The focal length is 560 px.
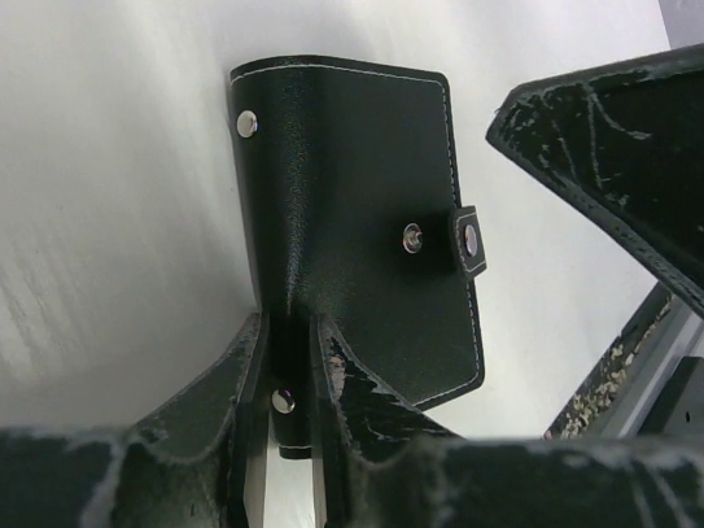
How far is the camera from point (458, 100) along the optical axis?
0.743 ft

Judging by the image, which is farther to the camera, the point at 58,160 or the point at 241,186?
the point at 241,186

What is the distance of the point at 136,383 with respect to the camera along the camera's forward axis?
126 millimetres

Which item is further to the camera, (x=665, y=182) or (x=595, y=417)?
(x=595, y=417)

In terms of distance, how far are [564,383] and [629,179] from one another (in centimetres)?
18.7

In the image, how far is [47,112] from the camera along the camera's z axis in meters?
0.117

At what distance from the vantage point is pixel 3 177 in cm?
11.0

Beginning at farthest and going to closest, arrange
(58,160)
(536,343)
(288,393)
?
(536,343) → (288,393) → (58,160)

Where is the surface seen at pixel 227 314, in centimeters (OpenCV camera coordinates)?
(-3.3, 1.3, 14.5)

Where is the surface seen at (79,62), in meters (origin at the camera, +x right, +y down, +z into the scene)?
(-0.063, -0.047, 0.123)

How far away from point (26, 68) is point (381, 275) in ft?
0.340

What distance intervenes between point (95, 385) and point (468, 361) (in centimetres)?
11.5

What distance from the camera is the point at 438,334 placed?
0.581 ft

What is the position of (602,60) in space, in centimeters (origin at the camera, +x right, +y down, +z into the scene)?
(14.0, -11.5, 32.8)

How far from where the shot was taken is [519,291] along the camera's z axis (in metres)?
0.246

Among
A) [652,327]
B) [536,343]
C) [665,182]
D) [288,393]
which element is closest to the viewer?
[665,182]

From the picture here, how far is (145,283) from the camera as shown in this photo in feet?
0.426

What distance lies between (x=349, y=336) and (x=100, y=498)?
0.413 ft

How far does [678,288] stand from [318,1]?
0.135 m

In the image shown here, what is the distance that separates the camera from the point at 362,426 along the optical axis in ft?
0.255

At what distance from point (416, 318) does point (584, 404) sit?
0.486ft

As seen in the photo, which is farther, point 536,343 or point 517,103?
point 536,343

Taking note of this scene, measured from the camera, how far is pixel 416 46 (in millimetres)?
211
